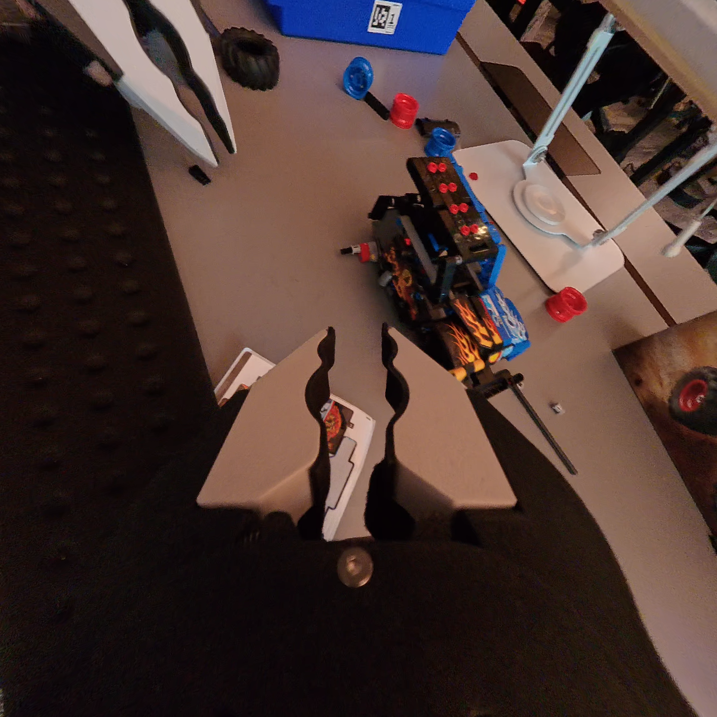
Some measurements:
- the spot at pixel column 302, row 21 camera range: 14.0 inches
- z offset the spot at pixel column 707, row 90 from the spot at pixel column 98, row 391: 2.2 inches
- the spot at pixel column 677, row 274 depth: 16.5 inches
